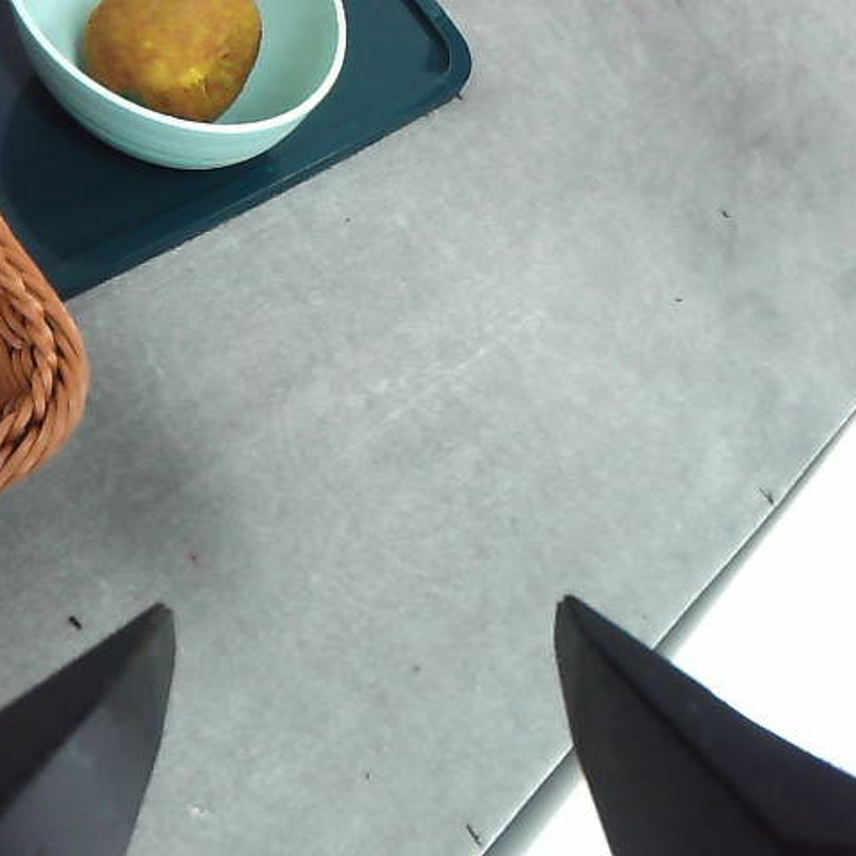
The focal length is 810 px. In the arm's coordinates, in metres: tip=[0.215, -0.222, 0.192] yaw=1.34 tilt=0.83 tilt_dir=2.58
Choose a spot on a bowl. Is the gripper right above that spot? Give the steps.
Bowl: at (293, 75)
Going straight down, the gripper lands at: (201, 713)
Gap right in the image ≈ 0.009 m
Gap up in the image ≈ 0.233 m
Image right, in the arm's axes = (cos(yaw), sin(yaw)) = (cos(1.34), sin(1.34)) = (0.229, 0.973)
Image up, in the arm's axes = (-sin(yaw), cos(yaw)) = (-0.973, 0.229)
Move = gap right × image right + gap up × image up = 0.009 × (0.229, 0.973) + 0.233 × (-0.973, 0.229) = (-0.225, 0.062) m
Goal = tip + move = (0.215, -0.222) + (-0.225, 0.062) = (-0.010, -0.160) m
Length of the move = √((-0.225)² + 0.062²) = 0.233 m
Lined up (within 0.02 m)? 0.233 ≥ 0.02, so no
